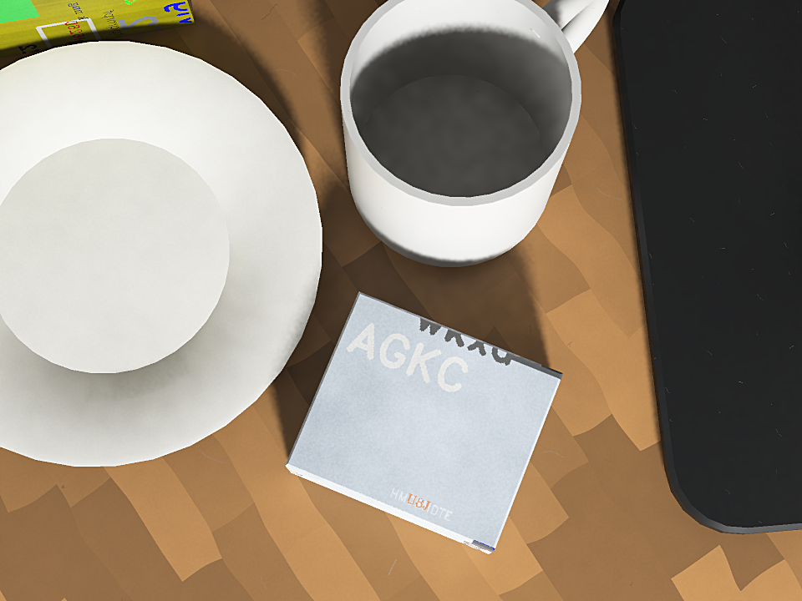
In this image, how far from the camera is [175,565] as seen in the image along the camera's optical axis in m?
0.515

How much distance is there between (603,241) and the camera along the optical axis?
0.542 metres

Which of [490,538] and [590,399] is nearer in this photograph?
[490,538]

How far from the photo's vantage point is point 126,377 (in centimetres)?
52.4

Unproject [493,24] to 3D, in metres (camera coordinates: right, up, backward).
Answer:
(0.032, 0.096, -0.497)

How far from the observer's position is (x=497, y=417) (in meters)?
0.497

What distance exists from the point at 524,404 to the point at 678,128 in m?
0.127

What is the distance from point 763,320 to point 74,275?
25.6 centimetres

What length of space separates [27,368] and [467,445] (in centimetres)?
16.4

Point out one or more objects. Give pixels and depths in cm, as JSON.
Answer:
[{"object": "box", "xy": [424, 422], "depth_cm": 49.7}, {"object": "plate", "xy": [143, 252], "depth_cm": 53.5}]

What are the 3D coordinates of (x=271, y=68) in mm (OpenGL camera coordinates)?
(-51, 90, -555)

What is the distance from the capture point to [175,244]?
0.536 meters

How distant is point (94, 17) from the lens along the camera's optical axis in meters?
0.535

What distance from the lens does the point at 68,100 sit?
541mm

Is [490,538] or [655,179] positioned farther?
[655,179]

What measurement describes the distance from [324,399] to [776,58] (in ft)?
0.716

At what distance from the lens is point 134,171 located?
0.542 metres
